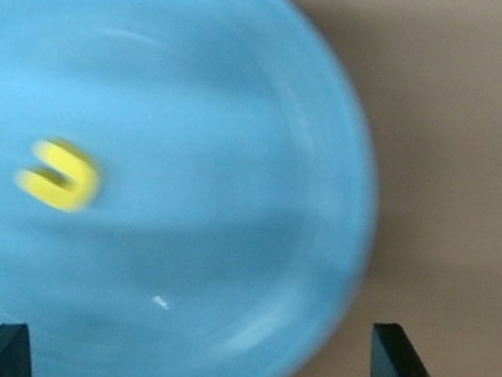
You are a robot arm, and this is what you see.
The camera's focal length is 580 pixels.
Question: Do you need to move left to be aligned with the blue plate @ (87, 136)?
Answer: yes

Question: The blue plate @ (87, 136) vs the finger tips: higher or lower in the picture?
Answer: higher

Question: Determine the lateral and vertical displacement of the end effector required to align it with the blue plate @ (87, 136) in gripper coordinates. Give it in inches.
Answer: 1.8 inches left, 2.0 inches up

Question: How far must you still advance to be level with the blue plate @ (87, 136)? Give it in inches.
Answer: 2.2 inches

